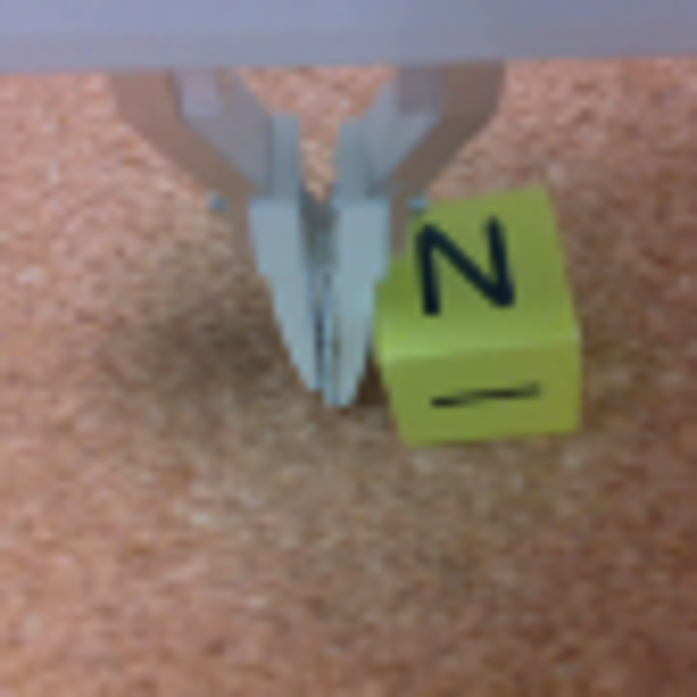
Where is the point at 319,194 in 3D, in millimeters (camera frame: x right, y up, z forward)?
(-9, 39, 218)

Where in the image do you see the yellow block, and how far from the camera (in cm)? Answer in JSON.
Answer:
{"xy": [477, 327], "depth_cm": 21.5}

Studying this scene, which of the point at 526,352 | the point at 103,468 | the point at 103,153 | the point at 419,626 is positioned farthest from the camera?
the point at 103,153

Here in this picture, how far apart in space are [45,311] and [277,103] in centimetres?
8.2

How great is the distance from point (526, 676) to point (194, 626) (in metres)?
0.062

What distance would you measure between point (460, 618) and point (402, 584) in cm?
1.2

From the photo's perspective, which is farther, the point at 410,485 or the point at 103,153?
the point at 103,153

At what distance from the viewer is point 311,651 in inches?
6.33

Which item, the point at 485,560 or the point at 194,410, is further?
the point at 194,410

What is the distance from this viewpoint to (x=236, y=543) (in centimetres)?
17.4

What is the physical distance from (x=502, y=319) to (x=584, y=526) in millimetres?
66

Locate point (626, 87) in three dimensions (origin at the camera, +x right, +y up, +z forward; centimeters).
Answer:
(6.6, 6.5, 21.6)

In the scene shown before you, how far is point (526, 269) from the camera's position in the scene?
0.720ft

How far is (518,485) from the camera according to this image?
0.556ft

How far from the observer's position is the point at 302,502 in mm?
176

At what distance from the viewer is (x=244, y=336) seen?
200mm

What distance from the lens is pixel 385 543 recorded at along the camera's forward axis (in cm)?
16.8

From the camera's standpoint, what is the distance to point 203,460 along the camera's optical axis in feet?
0.608
